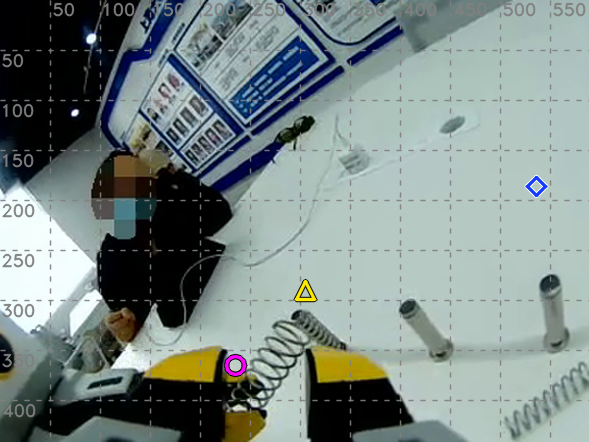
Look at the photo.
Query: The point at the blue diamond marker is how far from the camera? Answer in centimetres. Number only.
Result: 22
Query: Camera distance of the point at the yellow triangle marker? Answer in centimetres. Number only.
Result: 37
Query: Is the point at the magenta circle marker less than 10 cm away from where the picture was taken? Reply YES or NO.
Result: NO.
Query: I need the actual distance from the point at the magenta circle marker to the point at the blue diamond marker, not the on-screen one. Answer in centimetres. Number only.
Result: 36
